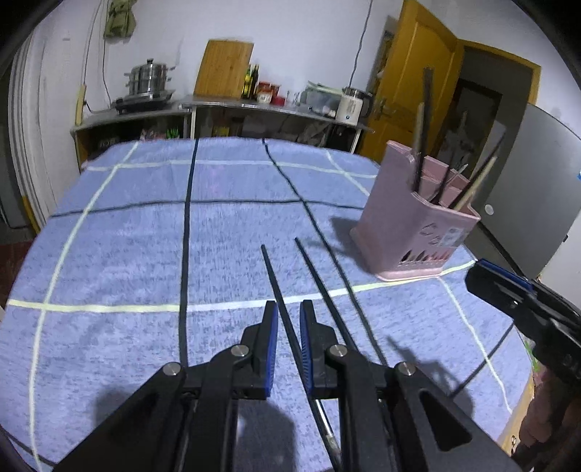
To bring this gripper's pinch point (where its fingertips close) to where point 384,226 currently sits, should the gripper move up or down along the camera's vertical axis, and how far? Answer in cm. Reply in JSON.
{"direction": "up", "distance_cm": 6.1}

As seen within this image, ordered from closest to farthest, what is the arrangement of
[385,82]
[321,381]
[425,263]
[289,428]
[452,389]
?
[321,381] → [289,428] → [452,389] → [425,263] → [385,82]

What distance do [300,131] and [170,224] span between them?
1480mm

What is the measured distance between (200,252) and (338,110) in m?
1.339

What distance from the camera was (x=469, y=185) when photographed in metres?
0.181

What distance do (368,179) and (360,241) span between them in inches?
10.96

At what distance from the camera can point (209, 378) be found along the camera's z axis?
0.204 feet

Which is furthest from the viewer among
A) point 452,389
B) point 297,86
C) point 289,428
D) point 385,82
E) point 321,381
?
point 297,86

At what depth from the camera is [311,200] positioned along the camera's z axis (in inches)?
13.23

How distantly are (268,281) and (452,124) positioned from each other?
394.0 cm

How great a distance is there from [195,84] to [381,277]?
1.589 m

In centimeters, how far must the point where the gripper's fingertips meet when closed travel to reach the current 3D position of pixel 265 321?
3.3

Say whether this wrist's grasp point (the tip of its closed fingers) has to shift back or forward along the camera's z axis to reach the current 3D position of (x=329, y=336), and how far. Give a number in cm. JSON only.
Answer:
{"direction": "back", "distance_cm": 4.2}

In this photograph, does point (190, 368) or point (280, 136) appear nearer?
point (190, 368)

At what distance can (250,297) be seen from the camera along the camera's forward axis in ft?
0.639

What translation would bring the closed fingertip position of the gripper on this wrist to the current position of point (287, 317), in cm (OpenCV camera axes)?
(0.0, 2.4, 5.7)

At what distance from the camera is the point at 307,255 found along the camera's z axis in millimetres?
250

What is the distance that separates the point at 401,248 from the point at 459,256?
9.04 inches

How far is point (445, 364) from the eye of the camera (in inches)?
6.66

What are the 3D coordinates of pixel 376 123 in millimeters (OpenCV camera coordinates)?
(621, -877, 1293)

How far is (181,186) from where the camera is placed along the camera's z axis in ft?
0.987

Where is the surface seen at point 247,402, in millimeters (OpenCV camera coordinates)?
(-28, 107, 128)

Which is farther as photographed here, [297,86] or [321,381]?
[297,86]

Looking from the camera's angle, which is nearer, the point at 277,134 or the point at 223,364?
the point at 223,364

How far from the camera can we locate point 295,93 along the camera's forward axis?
1.292m

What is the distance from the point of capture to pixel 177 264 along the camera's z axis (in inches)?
7.89

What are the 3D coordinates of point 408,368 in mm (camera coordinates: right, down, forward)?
(42, 42, 62)
